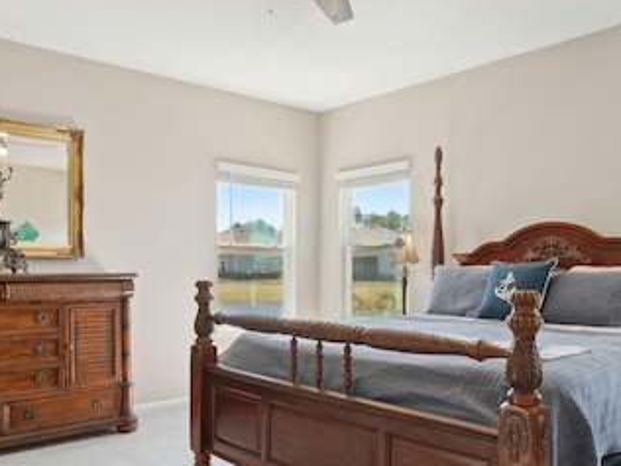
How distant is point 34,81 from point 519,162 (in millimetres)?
3534

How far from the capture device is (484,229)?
177 inches

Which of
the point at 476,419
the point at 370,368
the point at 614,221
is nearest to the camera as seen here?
the point at 476,419

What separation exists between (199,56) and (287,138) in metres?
1.50

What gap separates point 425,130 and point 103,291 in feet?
9.35

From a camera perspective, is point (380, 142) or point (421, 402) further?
point (380, 142)

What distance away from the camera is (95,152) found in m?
4.62

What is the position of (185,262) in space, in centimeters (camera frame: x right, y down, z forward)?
(-105, 26, 507)

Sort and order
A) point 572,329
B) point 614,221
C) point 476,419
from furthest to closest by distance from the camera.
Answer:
point 614,221 > point 572,329 > point 476,419

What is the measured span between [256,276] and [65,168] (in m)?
1.90

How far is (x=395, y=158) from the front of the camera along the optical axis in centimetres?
522

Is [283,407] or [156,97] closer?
[283,407]

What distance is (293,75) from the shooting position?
16.1 feet

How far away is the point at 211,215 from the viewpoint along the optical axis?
5233 mm

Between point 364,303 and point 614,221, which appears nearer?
point 614,221

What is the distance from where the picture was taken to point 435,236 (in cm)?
468

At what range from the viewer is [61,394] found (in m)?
3.91

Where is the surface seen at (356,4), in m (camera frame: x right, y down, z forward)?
(0.28, -1.34, 3.59)

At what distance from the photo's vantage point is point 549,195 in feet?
13.5

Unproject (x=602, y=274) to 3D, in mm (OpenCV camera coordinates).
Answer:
(1700, 243, 3345)

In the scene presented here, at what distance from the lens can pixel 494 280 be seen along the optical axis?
3700mm

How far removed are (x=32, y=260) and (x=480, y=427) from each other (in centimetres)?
354

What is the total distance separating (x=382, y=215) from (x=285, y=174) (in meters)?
1.01
